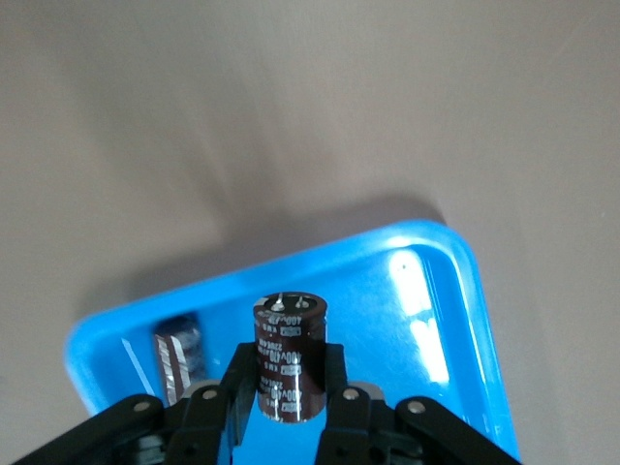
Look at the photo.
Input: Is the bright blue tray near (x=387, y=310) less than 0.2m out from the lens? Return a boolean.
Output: False
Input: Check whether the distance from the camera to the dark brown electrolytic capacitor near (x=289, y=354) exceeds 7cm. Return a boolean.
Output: True
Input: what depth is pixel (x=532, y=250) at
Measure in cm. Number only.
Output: 24.1
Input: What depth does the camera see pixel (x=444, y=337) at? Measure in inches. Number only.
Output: 10.0
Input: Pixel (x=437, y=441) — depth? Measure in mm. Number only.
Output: 95
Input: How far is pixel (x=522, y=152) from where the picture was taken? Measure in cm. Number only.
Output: 22.5
